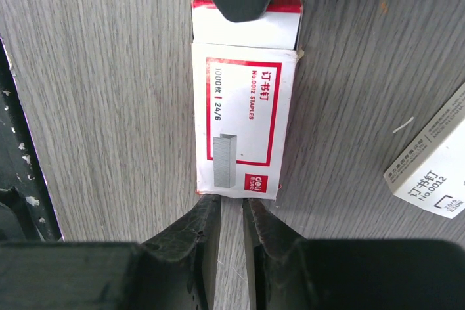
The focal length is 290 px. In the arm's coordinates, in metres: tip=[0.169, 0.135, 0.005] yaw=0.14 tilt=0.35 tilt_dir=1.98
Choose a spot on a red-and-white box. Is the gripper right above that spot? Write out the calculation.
Red-and-white box: at (244, 55)
Going straight down, the gripper lands at: (230, 193)
Offset right in the image ≈ 0.007 m
Offset up in the image ≈ 0.074 m
Image right, in the arm's axes = (cos(yaw), sin(yaw)) = (cos(0.14), sin(0.14)) = (0.990, 0.140)
Image up, in the arm's axes = (-sin(yaw), cos(yaw)) = (-0.140, 0.990)
Move = offset right × image right + offset up × image up = 0.007 × (0.990, 0.140) + 0.074 × (-0.140, 0.990) = (-0.003, 0.074) m
Target = tip + move = (0.169, 0.135) + (-0.003, 0.074) = (0.166, 0.209) m
Distance to move = √((-0.003)² + 0.074²) = 0.074 m
Lined up (within 0.02 m)? 0.074 ≥ 0.02, so no
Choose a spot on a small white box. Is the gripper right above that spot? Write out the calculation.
Small white box: at (459, 157)
Going straight down, the gripper lands at: (230, 193)
Offset right in the image ≈ 0.088 m
Offset up in the image ≈ 0.039 m
Image right, in the arm's axes = (cos(yaw), sin(yaw)) = (cos(0.14), sin(0.14)) = (0.990, 0.140)
Image up, in the arm's axes = (-sin(yaw), cos(yaw)) = (-0.140, 0.990)
Move = offset right × image right + offset up × image up = 0.088 × (0.990, 0.140) + 0.039 × (-0.140, 0.990) = (0.082, 0.051) m
Target = tip + move = (0.169, 0.135) + (0.082, 0.051) = (0.251, 0.186) m
Distance to move = √(0.082² + 0.051²) = 0.097 m
Lined up (within 0.02 m)? 0.097 ≥ 0.02, so no
